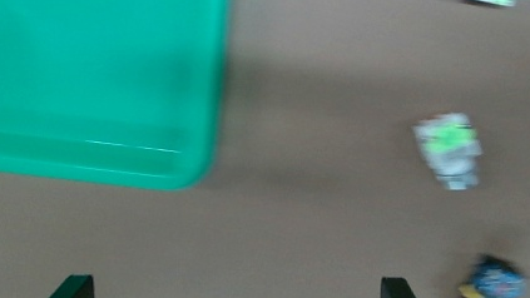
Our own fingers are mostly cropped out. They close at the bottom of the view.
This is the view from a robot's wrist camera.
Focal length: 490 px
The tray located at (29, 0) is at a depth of 16 inches.
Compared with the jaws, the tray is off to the left.
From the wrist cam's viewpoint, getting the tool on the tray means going up.
